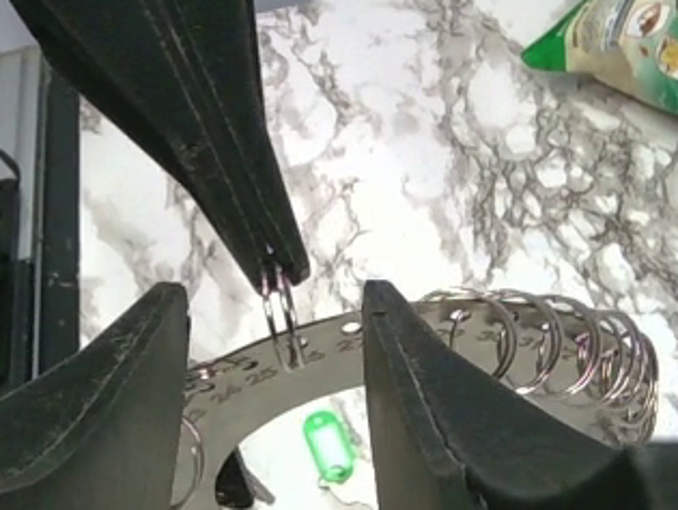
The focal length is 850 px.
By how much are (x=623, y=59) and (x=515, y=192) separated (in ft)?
0.411

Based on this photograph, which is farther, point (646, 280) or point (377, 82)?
point (377, 82)

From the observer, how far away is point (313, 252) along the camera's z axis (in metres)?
0.618

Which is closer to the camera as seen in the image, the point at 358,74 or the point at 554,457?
the point at 554,457

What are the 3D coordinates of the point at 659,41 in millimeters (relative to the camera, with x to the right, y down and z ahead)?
(227, -151, 595)

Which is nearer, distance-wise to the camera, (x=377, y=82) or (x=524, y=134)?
(x=524, y=134)

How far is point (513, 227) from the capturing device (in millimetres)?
606

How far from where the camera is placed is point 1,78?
2.641ft

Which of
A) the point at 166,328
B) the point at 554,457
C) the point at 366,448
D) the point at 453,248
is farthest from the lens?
the point at 453,248

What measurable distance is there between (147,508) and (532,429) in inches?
1.99

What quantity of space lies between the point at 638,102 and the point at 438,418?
2.084 feet

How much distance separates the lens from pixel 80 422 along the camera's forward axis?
85mm

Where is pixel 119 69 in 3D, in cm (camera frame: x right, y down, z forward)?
(-3.7, -3.1, 13.8)

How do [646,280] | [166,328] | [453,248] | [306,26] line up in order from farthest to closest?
[306,26]
[453,248]
[646,280]
[166,328]

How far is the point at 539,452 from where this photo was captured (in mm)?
76

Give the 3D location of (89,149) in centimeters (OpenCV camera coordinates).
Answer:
(-21.7, -9.2, 72.2)

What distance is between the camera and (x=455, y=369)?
102 millimetres

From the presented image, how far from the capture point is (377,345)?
0.374ft

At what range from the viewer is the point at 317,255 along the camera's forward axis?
0.615m

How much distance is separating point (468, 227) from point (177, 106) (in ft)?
1.586

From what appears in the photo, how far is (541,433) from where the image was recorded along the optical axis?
0.083 meters

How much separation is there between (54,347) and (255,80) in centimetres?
49.8

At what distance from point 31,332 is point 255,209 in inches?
19.79
